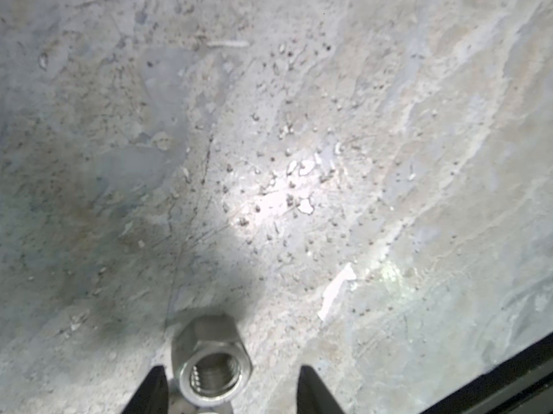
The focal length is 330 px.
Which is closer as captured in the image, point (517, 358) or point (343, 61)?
point (343, 61)

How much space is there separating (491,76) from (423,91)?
2.7 cm

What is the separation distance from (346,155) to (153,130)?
62 mm

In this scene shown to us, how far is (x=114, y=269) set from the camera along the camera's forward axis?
0.10 m

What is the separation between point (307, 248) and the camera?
0.12 metres

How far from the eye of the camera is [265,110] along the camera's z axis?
0.323 feet

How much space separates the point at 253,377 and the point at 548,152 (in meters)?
0.14

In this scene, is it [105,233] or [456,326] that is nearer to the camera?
[105,233]

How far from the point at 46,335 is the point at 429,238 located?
137 millimetres

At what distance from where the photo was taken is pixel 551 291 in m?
0.18

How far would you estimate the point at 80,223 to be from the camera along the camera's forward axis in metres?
0.09

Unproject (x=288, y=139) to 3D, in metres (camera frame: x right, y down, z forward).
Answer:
(0.003, -0.020, 0.104)

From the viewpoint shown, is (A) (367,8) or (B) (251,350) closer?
(A) (367,8)

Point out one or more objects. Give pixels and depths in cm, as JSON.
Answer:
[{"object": "silver hex nuts", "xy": [211, 366], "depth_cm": 10.9}]

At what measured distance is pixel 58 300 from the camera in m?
0.09

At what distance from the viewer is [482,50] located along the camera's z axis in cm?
12.0

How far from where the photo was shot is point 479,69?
0.12 m

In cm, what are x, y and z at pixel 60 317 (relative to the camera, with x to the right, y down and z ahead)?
(-6.5, 3.1, 9.5)
